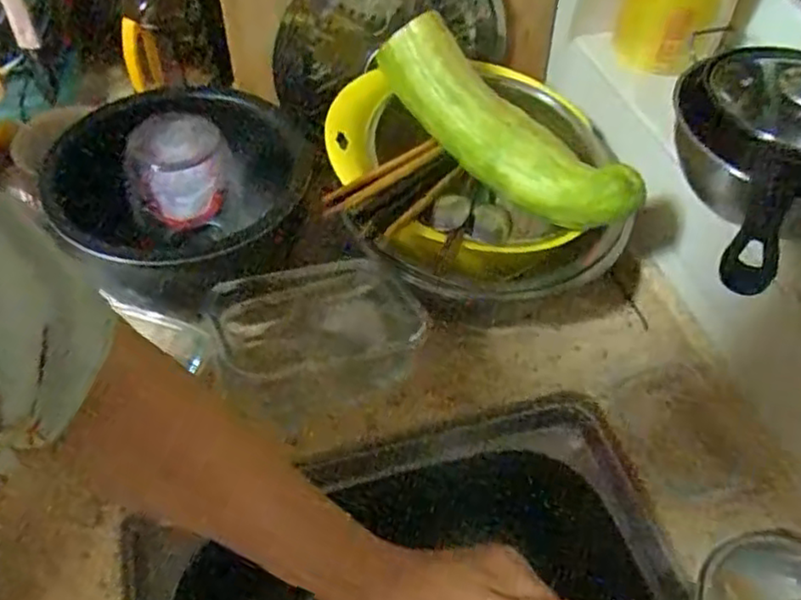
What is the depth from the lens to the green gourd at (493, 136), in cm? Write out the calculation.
Edges: (386, 41), (615, 222)
True size across the line of sight ~ 24.9 cm
Size in pixels = sqrt((615 - 386)**2 + (222 - 41)**2) = 292 px
Focal length ~ 680 px
Distance from the camera = focal length * true size / size in pixels = 680 * 24.9 / 292 = 58.0 cm
